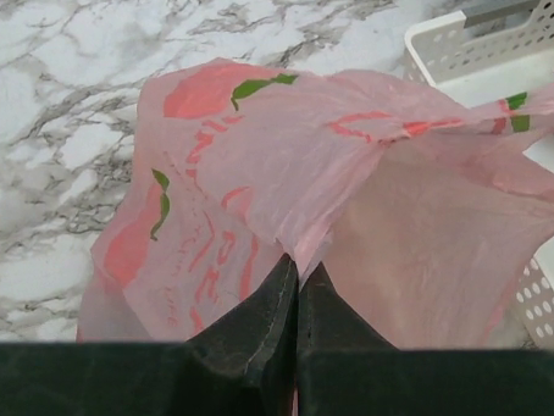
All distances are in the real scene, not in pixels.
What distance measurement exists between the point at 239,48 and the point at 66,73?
0.17m

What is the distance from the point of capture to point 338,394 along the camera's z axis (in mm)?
31

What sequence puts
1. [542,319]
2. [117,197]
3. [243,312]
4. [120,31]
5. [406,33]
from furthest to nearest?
1. [120,31]
2. [117,197]
3. [406,33]
4. [542,319]
5. [243,312]

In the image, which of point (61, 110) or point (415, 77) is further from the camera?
point (61, 110)

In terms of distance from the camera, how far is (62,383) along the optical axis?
33 millimetres

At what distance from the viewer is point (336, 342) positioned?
0.266ft

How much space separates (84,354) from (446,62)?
18.62 inches

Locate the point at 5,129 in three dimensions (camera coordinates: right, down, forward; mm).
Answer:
(-256, -74, 474)

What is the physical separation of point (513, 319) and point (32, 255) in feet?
1.33

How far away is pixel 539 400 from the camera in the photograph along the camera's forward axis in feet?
0.10

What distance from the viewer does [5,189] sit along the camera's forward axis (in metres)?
0.45

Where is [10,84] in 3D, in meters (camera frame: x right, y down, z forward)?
(-0.263, -0.122, 0.496)

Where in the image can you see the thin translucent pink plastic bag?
(245,164)

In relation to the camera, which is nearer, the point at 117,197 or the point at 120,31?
the point at 117,197

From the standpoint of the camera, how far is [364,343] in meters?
0.08

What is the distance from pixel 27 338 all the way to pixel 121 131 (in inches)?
7.77

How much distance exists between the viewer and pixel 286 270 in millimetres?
128

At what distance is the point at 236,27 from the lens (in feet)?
1.69
